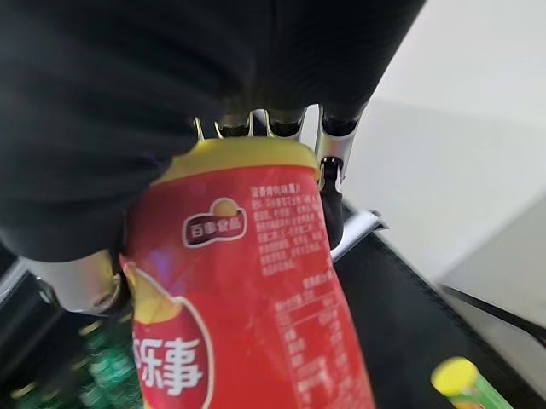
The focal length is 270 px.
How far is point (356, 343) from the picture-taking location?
90 mm

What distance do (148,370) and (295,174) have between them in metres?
0.072

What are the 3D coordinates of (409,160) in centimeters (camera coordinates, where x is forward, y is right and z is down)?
(70.1, 39.1, -15.0)

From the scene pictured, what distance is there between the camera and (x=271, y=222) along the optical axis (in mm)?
80

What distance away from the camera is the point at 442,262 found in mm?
677

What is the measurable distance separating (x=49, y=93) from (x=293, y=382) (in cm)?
8.7

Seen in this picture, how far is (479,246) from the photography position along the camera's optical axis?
0.655m

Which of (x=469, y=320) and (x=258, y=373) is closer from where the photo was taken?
(x=258, y=373)

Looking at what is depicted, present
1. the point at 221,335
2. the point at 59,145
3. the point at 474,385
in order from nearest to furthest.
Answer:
the point at 59,145 → the point at 221,335 → the point at 474,385

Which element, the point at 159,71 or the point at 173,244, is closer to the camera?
the point at 159,71

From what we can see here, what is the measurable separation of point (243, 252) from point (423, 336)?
707mm

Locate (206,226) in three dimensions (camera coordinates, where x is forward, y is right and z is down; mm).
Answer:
(75, -15, 2)

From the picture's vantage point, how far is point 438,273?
2.221ft

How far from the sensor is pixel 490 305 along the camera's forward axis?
48.8 cm

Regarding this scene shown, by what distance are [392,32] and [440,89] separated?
809 millimetres

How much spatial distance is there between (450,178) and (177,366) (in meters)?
0.797

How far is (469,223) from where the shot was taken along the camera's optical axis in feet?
2.175

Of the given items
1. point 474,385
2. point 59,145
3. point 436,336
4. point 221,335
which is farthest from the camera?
point 436,336

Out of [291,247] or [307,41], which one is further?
[291,247]

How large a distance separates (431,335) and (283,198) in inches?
27.73

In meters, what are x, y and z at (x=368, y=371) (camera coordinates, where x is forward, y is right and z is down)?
(0.643, 0.260, 0.365)

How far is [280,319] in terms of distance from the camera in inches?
3.06

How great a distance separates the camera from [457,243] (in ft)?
2.193
